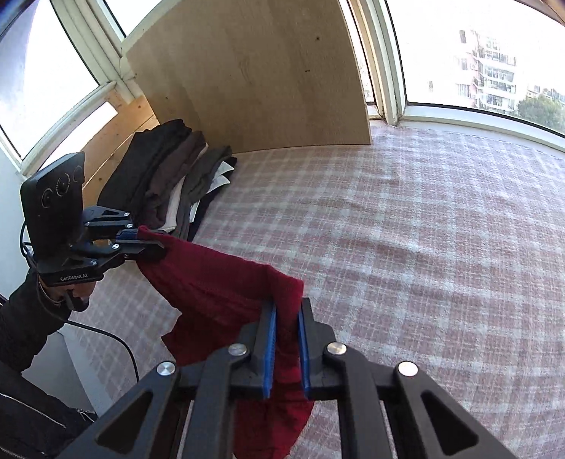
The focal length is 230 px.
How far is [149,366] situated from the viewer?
271 mm

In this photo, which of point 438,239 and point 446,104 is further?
point 446,104

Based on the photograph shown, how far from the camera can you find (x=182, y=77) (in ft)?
1.42

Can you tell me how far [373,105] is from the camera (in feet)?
1.38

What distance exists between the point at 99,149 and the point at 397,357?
2.637 ft

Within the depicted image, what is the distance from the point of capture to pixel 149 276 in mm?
196

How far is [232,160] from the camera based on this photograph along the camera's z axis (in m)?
0.51

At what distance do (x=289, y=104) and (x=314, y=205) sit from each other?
0.694ft

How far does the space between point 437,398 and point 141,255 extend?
0.23 metres

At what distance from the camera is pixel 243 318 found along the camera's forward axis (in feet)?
0.50

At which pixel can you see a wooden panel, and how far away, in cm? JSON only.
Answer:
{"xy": [255, 73], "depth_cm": 37.6}

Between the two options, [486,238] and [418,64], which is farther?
[418,64]

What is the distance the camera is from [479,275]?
196mm

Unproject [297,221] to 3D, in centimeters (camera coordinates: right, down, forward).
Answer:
(2.2, -1.2, 34.6)

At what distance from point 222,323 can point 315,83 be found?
0.39 meters

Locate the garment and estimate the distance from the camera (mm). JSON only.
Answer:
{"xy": [217, 290], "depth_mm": 170}

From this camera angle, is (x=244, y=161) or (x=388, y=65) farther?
(x=244, y=161)

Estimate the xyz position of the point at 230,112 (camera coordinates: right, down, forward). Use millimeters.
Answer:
(-117, -262, 471)

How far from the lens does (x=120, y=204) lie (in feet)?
1.20
